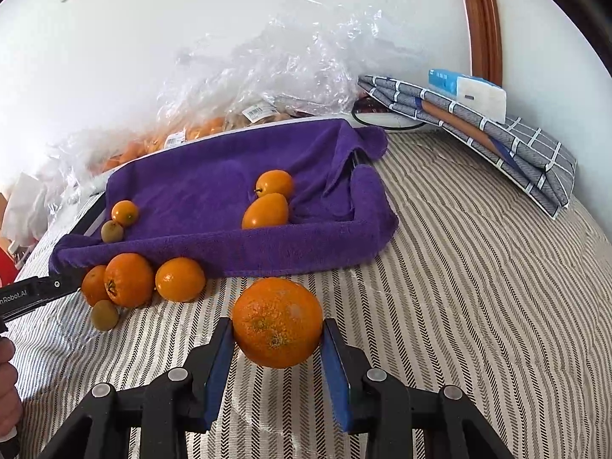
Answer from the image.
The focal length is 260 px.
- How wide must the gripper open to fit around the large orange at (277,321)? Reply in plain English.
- To fit around the large orange at (277,321), the fingers should spread 0.039 metres.
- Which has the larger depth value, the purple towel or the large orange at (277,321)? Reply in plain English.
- Of the purple towel and the large orange at (277,321), the one sitting further away is the purple towel.
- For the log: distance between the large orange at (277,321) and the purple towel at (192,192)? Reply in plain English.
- The vector from the large orange at (277,321) to the purple towel at (192,192) has a length of 0.231 metres.
